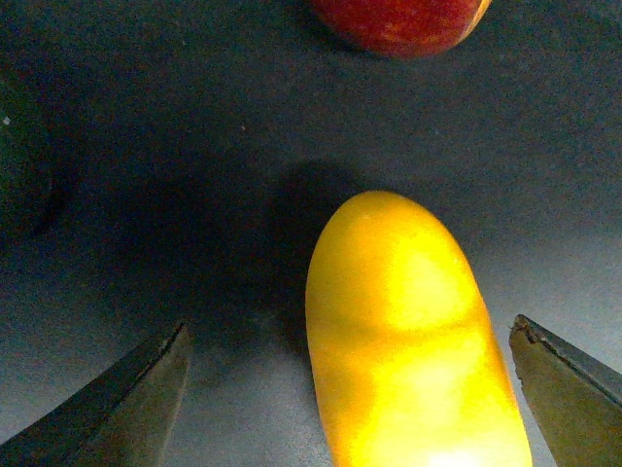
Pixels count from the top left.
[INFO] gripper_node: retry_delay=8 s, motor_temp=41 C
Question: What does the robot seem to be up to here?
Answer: Reaching to grasp something

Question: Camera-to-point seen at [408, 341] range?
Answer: 10 cm from the camera.

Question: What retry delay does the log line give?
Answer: 8 s

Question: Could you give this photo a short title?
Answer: Gripper over a yellow object

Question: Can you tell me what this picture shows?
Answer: A smooth, rounded yellow object lies on a dark surface near two dark gripper fingers, with part of a shiny red round object at the top and a dark rounded shape at the left edge.

